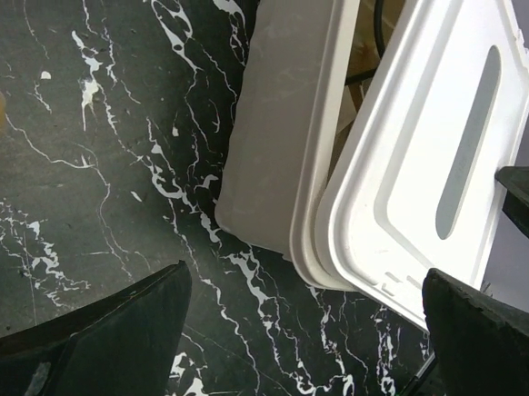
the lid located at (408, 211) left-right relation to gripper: right
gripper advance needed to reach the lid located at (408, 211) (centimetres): 8
